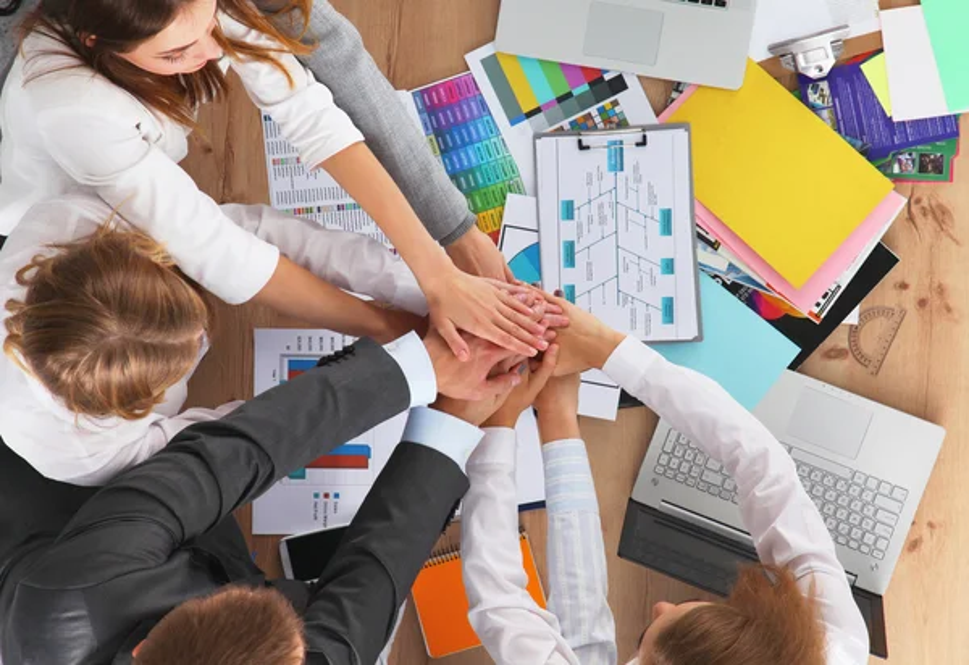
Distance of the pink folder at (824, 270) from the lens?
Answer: 189.4 centimetres.
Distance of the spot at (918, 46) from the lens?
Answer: 189.7 centimetres.
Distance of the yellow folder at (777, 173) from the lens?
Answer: 190.3 centimetres.
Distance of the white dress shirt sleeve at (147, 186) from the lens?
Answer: 161.8 centimetres.
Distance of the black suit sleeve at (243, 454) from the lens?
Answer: 158.6 centimetres.
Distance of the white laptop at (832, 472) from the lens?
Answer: 185.0 centimetres.
